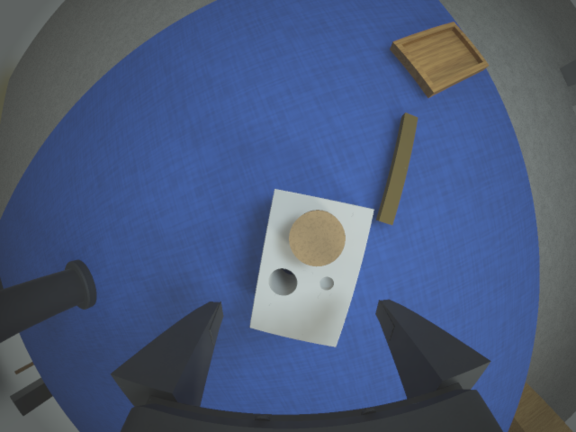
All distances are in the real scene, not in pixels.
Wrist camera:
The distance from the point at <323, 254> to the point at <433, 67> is 25.2 cm.
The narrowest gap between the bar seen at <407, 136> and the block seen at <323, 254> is 1.8 cm.
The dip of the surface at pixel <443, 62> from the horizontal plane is 0 deg.
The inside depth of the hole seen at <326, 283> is 0.6 cm.
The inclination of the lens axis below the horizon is 82 deg.
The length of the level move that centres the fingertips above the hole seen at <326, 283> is 1.6 cm.
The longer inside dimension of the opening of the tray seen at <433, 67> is 10.5 cm.
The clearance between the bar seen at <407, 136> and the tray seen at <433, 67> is 3.9 cm.
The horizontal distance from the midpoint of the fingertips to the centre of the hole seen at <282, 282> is 1.9 cm.
